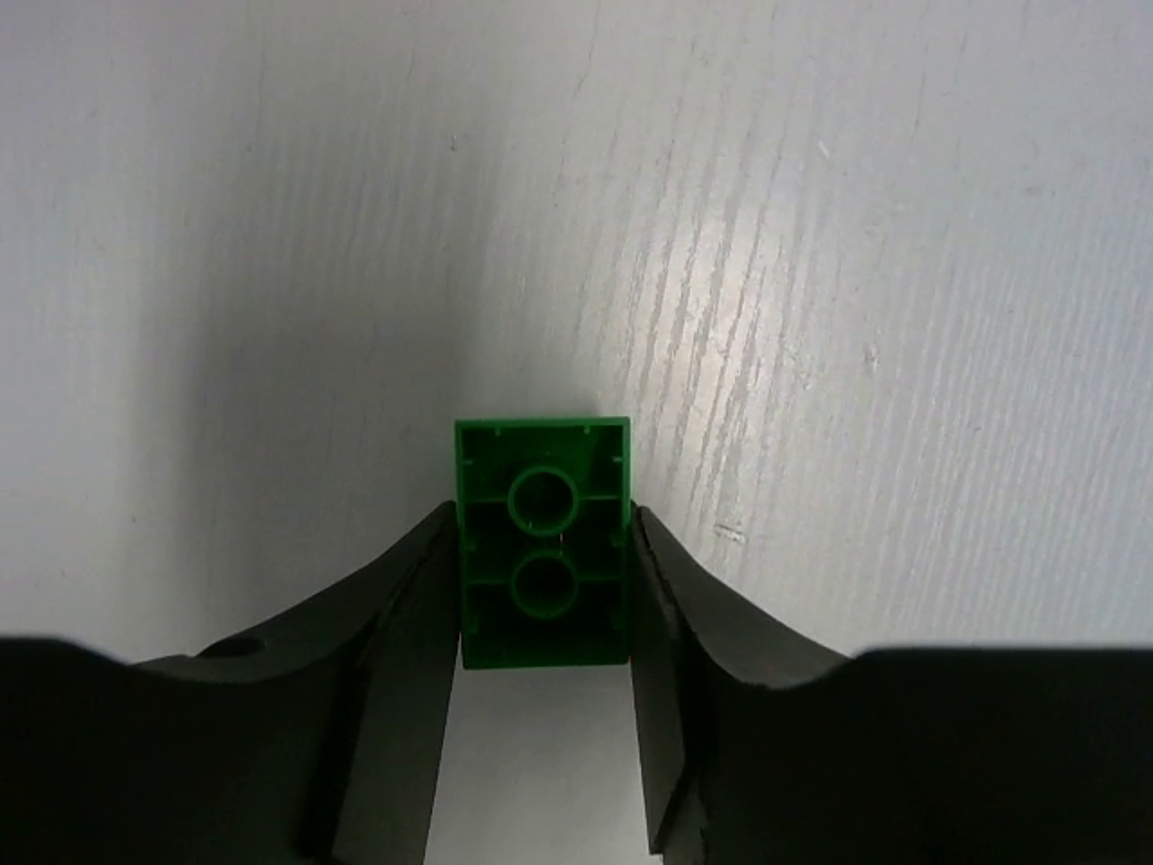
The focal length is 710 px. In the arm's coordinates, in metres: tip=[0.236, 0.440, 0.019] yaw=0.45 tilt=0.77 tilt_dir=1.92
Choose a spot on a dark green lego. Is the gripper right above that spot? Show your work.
Dark green lego: at (543, 536)
Where the gripper would land: (547, 521)
Offset right in the picture ≈ -0.002 m
Offset up in the picture ≈ 0.002 m
Picture right, in the arm's axes = (cos(yaw), sin(yaw)) = (cos(0.45), sin(0.45)) = (0.900, 0.435)
Picture up, in the arm's axes = (-sin(yaw), cos(yaw)) = (-0.435, 0.900)
Move = offset right × picture right + offset up × picture up = -0.002 × (0.900, 0.435) + 0.002 × (-0.435, 0.900) = (-0.003, 0.001) m
New position = tip + move = (0.236, 0.440) + (-0.003, 0.001) = (0.233, 0.441) m
Length of the move = √((-0.003)² + 0.001²) = 0.003 m
Lined up (within 0.02 m)? 0.003 < 0.02, so yes
